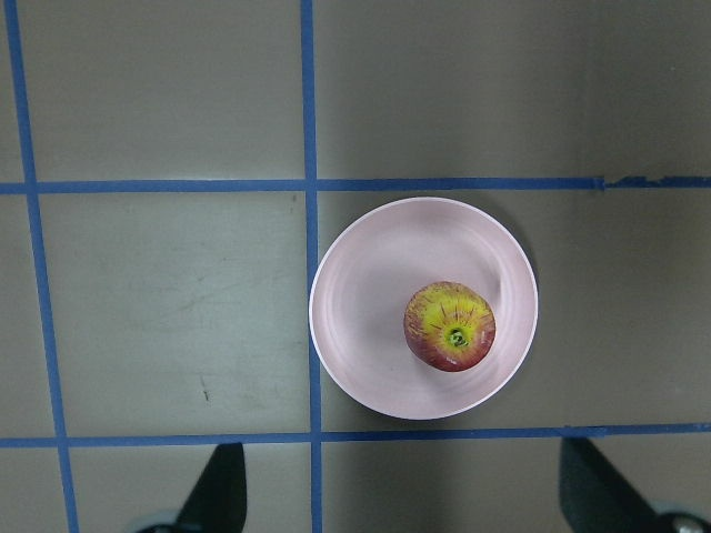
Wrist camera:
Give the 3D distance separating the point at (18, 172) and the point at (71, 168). 46 mm
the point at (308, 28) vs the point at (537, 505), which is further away the point at (537, 505)
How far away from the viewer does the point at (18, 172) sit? 439 mm
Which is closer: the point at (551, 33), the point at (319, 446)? the point at (551, 33)
